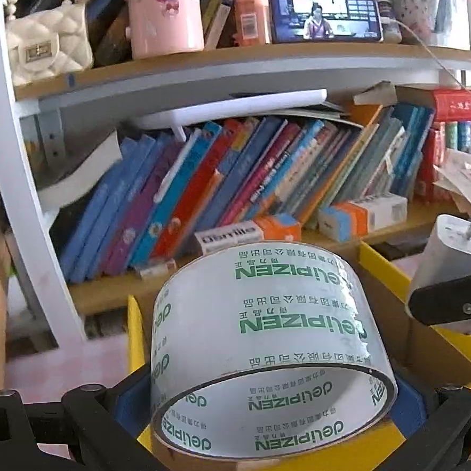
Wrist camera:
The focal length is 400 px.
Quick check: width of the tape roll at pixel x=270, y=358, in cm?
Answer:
6.7 cm
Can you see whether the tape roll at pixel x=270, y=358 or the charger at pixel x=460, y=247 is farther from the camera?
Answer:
the charger
